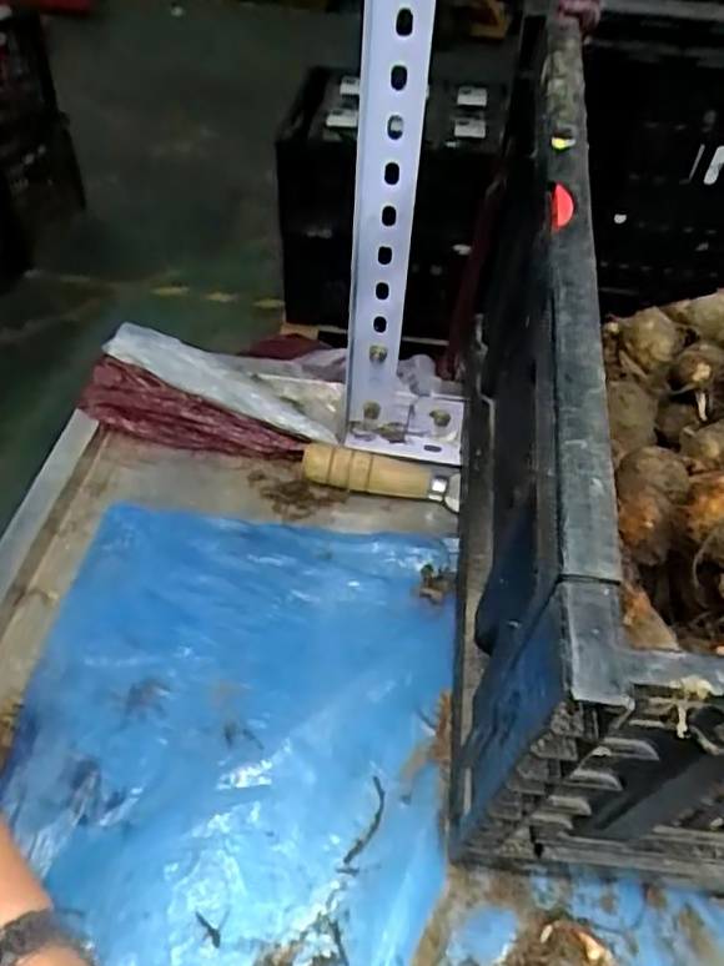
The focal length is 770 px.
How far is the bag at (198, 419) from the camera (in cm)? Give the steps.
Opposite edges: (93, 367), (300, 458)
Actual size ≈ 16.4 cm
Size in the image = √((300 − 93)² + (458 − 367)²) = 226 px
Distance = focal length × actual size ÷ size in the image = 770 × 16.4 ÷ 226 = 55.9 cm
